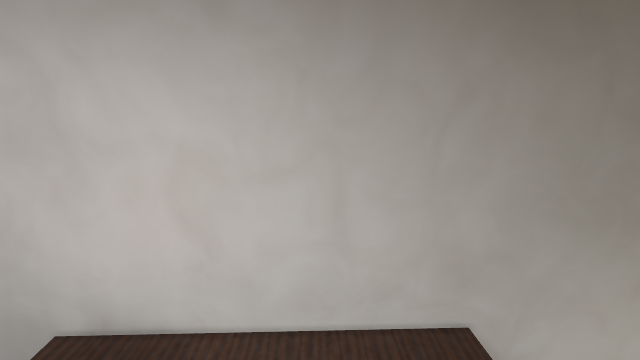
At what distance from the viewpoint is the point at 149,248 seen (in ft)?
3.702

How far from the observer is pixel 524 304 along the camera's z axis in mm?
1400

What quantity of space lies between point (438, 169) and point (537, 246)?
0.733 m

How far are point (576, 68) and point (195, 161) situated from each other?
1.635 metres

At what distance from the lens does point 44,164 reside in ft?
3.242

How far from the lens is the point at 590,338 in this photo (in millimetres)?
1523

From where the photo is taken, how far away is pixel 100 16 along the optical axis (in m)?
0.859

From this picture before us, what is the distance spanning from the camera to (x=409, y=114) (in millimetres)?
1038

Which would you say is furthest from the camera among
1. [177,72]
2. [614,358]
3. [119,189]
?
[614,358]

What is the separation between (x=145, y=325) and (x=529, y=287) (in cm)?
204.5

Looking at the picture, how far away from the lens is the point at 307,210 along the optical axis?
1132mm

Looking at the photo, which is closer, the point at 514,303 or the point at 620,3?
the point at 620,3

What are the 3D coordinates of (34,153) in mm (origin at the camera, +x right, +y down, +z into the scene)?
(-1122, -104, 973)

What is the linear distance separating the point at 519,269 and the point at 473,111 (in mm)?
914

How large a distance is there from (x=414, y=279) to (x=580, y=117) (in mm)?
1054

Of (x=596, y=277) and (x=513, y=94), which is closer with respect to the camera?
(x=513, y=94)

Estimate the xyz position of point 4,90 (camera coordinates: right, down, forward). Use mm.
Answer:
(-1151, -326, 903)

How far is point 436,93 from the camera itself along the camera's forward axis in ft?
3.350

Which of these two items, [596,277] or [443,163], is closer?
[443,163]

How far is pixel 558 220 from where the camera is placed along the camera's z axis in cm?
125.0

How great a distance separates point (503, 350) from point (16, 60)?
2.698 metres

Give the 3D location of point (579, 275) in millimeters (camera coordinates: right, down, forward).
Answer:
(1433, 527, 1367)

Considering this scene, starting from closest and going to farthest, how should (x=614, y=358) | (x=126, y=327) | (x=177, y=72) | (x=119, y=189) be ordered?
(x=177, y=72) < (x=119, y=189) < (x=126, y=327) < (x=614, y=358)
